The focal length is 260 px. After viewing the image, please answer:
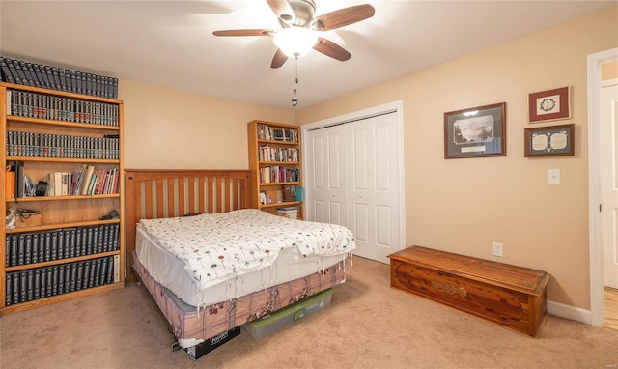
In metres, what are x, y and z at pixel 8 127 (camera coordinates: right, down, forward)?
(-2.79, -0.53, 2.43)

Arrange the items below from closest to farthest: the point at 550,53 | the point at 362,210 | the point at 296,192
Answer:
the point at 550,53 → the point at 362,210 → the point at 296,192

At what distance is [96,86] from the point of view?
277 centimetres

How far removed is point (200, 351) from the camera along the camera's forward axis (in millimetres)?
1653

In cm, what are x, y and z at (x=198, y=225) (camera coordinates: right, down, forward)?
(-113, 42, 269)

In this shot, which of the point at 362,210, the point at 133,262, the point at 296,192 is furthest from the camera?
the point at 296,192

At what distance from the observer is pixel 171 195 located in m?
3.27

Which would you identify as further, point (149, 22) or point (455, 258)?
point (455, 258)

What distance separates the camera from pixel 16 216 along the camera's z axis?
7.76 ft

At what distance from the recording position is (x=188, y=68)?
2734 mm

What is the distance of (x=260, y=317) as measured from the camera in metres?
1.87

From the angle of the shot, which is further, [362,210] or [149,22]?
[362,210]

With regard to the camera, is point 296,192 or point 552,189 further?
point 296,192

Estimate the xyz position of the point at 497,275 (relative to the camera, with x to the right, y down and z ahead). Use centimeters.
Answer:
(150, 72, 208)

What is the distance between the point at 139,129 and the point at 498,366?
3.94 m

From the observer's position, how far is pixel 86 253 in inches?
103

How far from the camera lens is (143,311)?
2262 millimetres

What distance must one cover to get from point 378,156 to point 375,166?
0.13 metres

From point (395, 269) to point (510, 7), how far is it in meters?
2.32

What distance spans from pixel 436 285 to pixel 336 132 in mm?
2451

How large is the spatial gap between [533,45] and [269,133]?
125 inches

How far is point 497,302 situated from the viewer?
198 cm

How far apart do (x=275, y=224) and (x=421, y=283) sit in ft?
4.86
